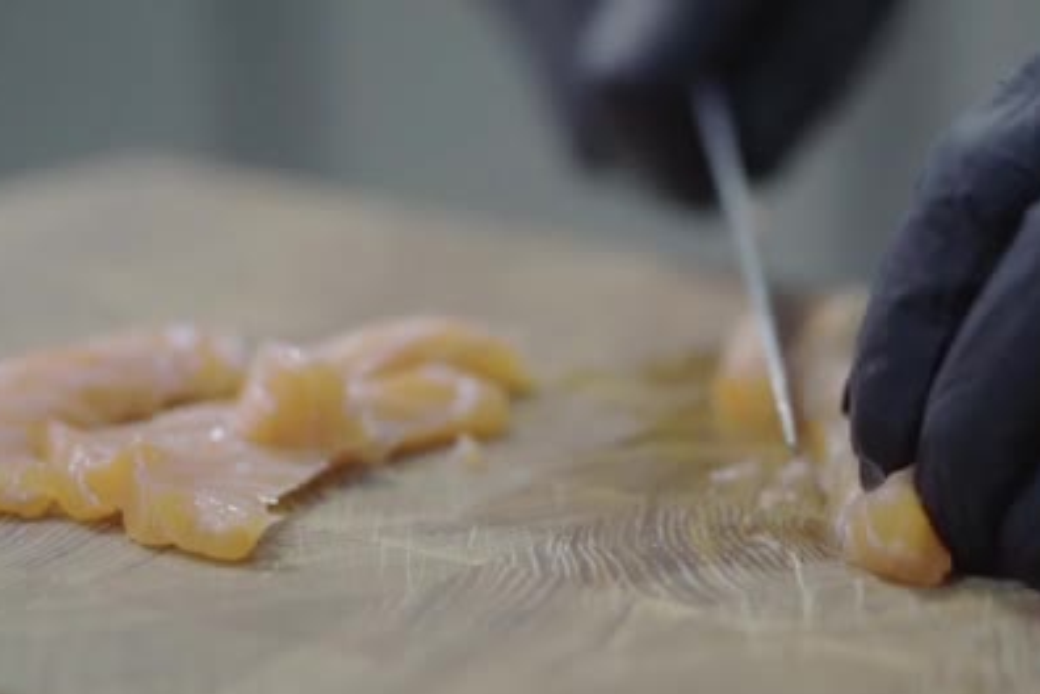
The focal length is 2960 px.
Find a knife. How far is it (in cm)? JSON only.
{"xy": [744, 237], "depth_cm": 59.3}
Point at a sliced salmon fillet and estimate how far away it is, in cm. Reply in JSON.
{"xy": [256, 448], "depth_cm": 50.2}
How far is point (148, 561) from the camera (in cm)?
46.9
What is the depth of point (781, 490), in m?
0.505
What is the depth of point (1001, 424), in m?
0.451
